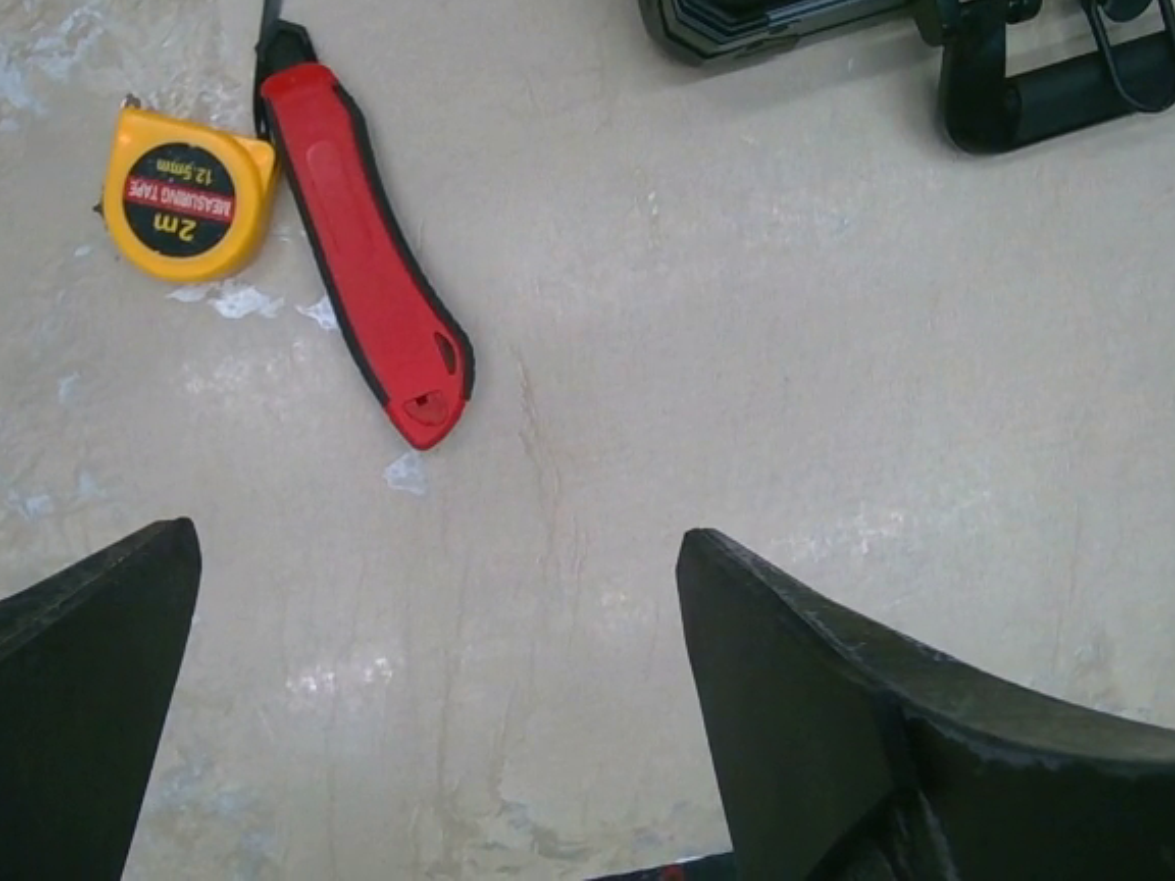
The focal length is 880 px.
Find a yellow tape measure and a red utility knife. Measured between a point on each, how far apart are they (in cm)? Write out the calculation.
Yellow tape measure: at (190, 178), depth: about 30.8 cm
Red utility knife: at (406, 339), depth: about 31.4 cm
Difference across the image: about 9.4 cm
Depth difference = 31.4 - 30.8 = 0.6 cm
Total distance = sqrt(difference across the image^2 + depth difference^2) = sqrt(9.4^2 + 0.6^2) = 9.4 cm
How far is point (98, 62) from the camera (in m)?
0.323
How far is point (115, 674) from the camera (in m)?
0.113
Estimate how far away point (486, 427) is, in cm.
33.8
